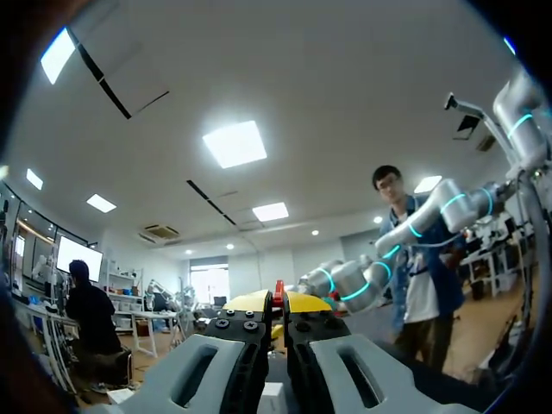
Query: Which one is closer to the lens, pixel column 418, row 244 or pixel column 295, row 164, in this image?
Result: pixel column 418, row 244
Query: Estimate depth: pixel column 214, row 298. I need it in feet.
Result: 16.4
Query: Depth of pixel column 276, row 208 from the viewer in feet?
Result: 11.2
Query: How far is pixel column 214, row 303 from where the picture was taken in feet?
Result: 16.2
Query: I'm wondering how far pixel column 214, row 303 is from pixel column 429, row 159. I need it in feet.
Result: 21.9
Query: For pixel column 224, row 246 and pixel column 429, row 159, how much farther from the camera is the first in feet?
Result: 7.3
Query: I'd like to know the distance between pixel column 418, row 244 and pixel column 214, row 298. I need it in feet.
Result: 18.7
